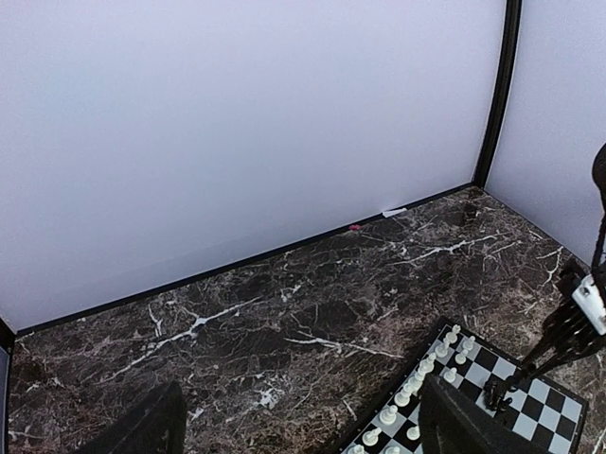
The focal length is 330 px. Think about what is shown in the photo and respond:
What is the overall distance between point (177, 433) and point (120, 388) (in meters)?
0.382

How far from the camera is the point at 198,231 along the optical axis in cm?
52.6

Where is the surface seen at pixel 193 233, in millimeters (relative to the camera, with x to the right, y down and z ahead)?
(-167, 8, 523)

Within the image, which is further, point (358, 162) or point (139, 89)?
point (358, 162)

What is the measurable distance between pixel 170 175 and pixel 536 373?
51.1 centimetres

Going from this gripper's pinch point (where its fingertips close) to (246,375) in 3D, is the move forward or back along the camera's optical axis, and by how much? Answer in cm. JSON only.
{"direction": "forward", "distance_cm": 30.4}

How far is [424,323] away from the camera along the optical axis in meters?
0.452

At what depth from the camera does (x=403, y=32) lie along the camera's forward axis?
48.7cm

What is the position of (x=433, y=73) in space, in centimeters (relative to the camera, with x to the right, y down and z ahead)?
(28.0, -31.3, 56.6)

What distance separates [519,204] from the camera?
0.743 meters

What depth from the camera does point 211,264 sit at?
1.886 feet

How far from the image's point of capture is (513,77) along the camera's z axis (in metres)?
0.636

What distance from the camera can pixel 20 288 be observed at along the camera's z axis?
40.9 cm

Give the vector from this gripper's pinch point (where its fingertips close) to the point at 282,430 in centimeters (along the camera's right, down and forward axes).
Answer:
(-1.7, 18.6, 24.2)

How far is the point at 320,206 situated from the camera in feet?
2.039

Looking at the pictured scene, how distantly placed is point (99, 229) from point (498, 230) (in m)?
0.777

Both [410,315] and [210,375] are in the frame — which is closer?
[210,375]

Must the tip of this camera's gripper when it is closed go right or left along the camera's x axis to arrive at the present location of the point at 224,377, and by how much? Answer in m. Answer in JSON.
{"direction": "left", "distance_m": 0.094}

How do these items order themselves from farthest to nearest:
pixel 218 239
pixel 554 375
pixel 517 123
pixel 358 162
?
pixel 517 123
pixel 358 162
pixel 218 239
pixel 554 375

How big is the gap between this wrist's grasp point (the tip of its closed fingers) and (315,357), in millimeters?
348

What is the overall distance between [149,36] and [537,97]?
2.708 feet

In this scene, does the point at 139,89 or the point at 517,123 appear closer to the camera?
the point at 139,89

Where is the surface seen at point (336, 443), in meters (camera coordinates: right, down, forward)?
(0.047, 0.240, 0.306)

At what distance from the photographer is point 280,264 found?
56.5 centimetres

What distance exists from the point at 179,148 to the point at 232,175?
0.320ft

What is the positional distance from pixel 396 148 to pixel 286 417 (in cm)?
53.0

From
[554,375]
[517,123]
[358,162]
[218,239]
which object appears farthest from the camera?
[517,123]
